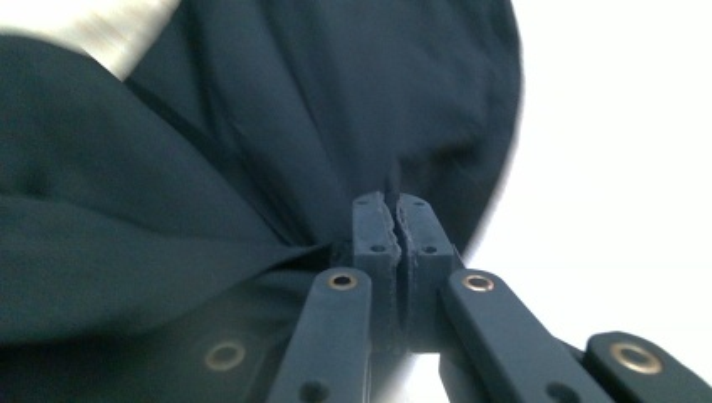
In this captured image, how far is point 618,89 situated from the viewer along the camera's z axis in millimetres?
229

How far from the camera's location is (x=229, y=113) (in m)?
0.179

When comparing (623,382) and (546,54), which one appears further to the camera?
(546,54)

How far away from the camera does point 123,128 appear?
17.0 cm

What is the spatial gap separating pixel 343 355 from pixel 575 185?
19.0 centimetres

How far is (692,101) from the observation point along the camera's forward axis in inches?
8.69

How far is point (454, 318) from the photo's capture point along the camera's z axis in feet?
0.227

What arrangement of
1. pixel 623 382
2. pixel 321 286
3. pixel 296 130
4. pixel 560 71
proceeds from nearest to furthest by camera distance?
1. pixel 623 382
2. pixel 321 286
3. pixel 296 130
4. pixel 560 71

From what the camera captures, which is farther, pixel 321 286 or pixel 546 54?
pixel 546 54

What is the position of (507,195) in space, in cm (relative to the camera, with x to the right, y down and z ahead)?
(8.2, -0.3, 19.6)

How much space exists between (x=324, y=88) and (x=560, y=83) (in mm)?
158

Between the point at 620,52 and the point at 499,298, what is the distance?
0.865ft

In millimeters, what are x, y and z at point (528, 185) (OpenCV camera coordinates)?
(94, -8, 199)

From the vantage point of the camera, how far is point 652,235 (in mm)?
179

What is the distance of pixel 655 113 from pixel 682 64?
52 mm

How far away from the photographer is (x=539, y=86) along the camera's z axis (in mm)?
237

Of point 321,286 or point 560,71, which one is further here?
point 560,71

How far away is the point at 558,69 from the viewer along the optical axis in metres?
0.242

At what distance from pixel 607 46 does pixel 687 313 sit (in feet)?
0.600

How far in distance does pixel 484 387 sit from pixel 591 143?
0.203 metres

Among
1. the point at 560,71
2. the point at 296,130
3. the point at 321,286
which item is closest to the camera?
the point at 321,286

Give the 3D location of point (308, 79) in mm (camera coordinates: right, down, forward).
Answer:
(-24, -62, 187)

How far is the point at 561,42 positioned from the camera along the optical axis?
254mm
